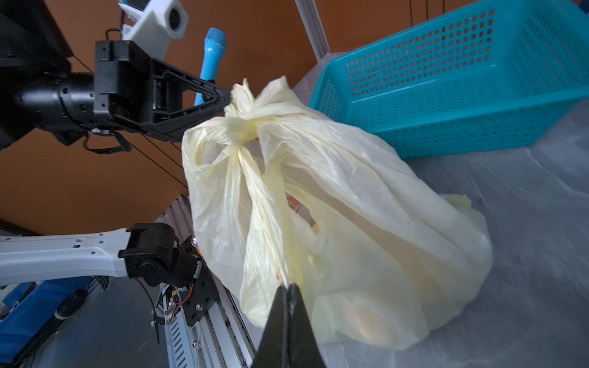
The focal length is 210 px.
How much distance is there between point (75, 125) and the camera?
21.9 cm

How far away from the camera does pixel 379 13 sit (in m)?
0.58

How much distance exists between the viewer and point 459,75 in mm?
414

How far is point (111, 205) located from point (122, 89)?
571 mm

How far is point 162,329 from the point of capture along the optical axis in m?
0.41

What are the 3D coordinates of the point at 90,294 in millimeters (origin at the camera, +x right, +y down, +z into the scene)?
(-588, 318, 612)

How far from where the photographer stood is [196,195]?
132 millimetres

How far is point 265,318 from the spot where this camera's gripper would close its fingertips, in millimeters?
28

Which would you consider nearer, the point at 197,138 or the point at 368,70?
the point at 197,138

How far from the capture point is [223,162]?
0.431 feet

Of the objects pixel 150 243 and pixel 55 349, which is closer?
pixel 150 243

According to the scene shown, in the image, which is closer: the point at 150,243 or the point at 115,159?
the point at 150,243

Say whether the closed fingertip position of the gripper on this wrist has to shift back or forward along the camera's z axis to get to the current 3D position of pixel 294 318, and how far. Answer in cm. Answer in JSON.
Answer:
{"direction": "back", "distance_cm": 2.2}

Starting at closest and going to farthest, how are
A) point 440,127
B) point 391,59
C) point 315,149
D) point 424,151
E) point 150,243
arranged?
point 315,149, point 440,127, point 424,151, point 150,243, point 391,59

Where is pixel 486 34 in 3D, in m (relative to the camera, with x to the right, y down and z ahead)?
(0.359, -0.244, 0.371)

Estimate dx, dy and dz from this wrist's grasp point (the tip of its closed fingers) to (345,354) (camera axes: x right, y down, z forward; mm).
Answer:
(70, 151, 160)

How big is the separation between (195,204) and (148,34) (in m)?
0.20

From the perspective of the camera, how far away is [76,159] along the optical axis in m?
0.53

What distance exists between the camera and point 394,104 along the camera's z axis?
45.9 cm

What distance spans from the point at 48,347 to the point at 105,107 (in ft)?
2.59

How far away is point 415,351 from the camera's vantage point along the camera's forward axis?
0.748 feet

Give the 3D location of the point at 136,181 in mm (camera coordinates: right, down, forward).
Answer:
(-452, 4, 614)

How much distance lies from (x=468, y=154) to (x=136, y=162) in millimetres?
773

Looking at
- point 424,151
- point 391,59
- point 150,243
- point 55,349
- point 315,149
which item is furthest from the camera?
point 55,349

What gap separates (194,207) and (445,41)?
0.52m

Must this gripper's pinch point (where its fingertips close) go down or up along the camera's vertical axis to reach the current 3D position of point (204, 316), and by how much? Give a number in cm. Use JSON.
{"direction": "down", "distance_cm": 18.7}

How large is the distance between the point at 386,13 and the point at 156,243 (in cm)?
76.4
